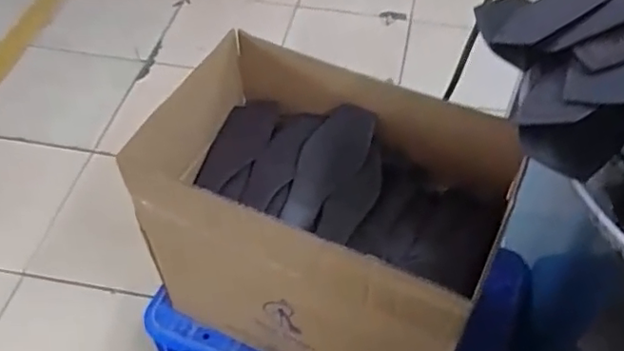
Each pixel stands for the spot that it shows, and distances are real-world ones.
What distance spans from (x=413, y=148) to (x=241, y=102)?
10.93 inches

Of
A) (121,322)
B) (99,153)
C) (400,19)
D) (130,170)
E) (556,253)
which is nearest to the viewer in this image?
(130,170)

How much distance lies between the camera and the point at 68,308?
1.36 meters

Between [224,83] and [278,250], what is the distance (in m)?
0.32

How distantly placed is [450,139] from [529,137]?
0.38 metres

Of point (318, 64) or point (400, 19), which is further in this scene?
point (400, 19)

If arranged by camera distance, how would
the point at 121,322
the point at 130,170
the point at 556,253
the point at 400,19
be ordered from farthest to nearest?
the point at 400,19 → the point at 121,322 → the point at 556,253 → the point at 130,170

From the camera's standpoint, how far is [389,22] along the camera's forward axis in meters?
1.97

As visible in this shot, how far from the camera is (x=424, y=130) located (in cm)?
80.7

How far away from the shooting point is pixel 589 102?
40.3 centimetres

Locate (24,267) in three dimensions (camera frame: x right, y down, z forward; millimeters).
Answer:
(-704, 228, 1447)

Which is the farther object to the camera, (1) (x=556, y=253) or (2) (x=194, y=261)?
(1) (x=556, y=253)

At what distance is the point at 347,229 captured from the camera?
806 millimetres

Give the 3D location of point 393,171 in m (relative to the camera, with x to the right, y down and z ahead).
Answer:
(0.112, -0.004, 0.813)

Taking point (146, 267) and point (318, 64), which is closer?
point (318, 64)

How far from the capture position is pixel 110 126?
64.30 inches

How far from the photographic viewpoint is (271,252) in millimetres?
680

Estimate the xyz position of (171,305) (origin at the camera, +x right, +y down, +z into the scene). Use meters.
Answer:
(-0.233, 0.217, 0.972)

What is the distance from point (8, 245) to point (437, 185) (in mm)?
1157

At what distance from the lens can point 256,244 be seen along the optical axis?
0.69m

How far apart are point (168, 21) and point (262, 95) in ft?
4.11

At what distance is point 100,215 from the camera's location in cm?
154.4

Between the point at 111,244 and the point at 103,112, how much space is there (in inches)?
16.78
